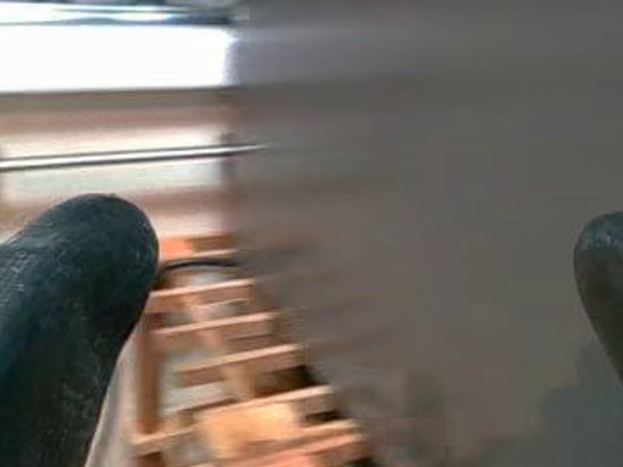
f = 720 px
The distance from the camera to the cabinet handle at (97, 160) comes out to 0.53 meters.
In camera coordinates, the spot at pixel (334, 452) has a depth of 0.40 meters.
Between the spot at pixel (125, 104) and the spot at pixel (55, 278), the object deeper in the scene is the spot at pixel (125, 104).
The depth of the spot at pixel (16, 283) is 0.07 meters.
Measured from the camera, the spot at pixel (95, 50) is 0.49 meters away.
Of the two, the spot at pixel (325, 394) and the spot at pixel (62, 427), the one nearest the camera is the spot at pixel (62, 427).
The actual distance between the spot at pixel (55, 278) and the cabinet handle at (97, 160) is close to 0.48 meters.
